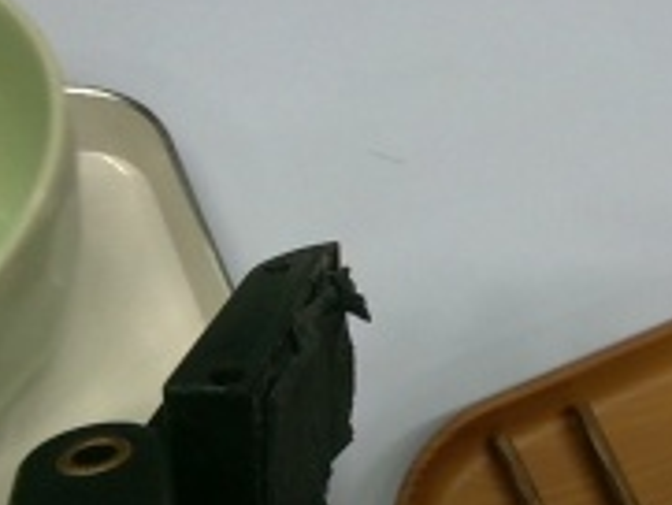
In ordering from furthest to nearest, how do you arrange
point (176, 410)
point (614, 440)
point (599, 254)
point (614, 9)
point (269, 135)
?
point (614, 9) → point (269, 135) → point (599, 254) → point (614, 440) → point (176, 410)

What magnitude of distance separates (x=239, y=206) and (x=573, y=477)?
0.375 feet

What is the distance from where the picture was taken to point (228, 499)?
7.6 centimetres

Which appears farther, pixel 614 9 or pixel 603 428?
pixel 614 9

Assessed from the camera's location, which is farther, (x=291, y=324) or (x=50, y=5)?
(x=50, y=5)

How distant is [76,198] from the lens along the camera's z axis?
6.77 inches

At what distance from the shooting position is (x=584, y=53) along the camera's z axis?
0.26m

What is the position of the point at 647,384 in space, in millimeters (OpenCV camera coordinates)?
(76, 32, 186)

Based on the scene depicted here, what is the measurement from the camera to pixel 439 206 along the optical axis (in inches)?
8.87

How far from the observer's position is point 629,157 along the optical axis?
232mm

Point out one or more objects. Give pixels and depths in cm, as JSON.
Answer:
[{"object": "small white dish", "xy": [142, 232], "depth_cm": 22.3}]

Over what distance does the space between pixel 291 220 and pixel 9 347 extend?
86 mm

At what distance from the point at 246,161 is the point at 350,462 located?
9.5 cm

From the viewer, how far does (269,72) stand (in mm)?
257

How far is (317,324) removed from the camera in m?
0.09

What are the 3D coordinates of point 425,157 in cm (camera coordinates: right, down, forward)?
(2.7, -2.7, 23.5)

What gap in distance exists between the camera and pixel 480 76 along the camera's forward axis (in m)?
0.25

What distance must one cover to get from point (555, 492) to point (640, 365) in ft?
0.12
